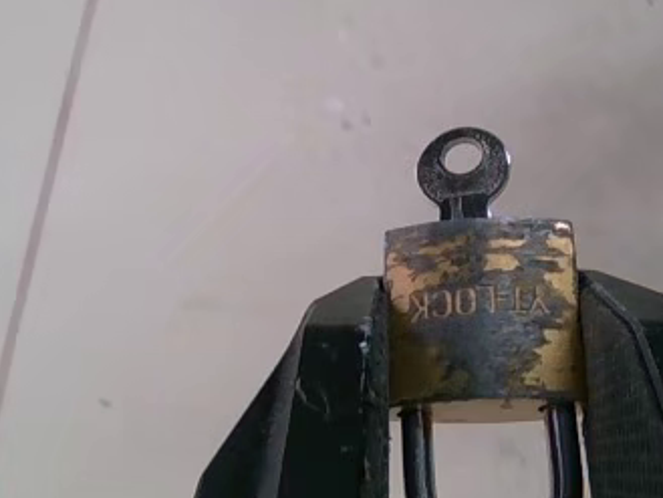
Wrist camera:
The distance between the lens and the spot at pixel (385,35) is 26.3 cm.
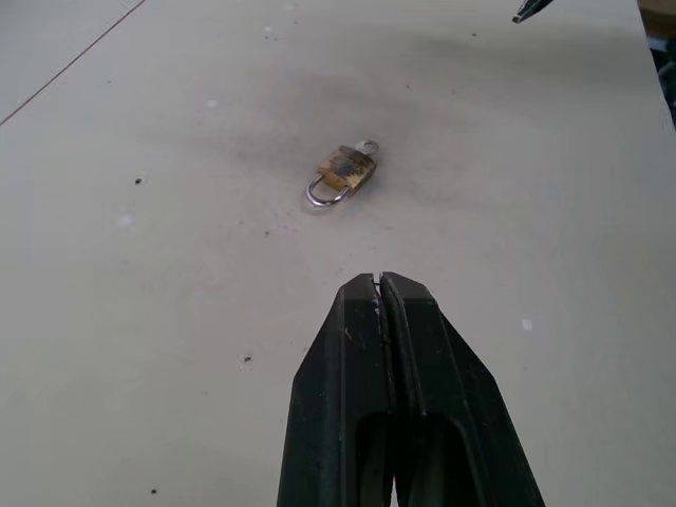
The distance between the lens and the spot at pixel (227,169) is 21.8 cm.
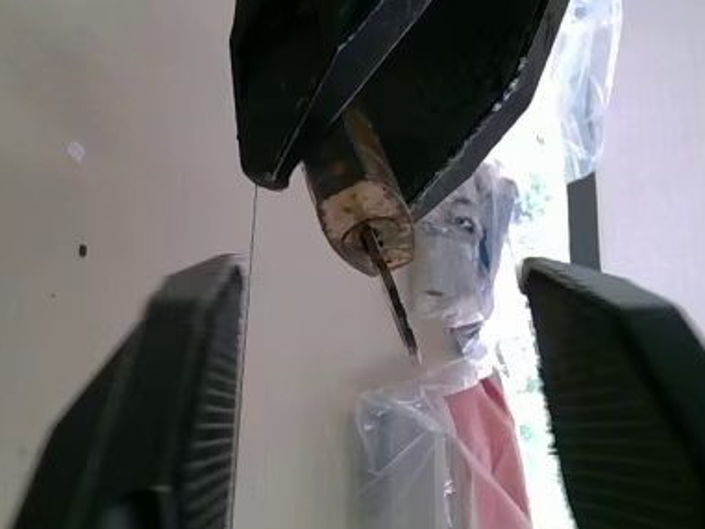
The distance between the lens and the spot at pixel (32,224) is 17.5 cm.
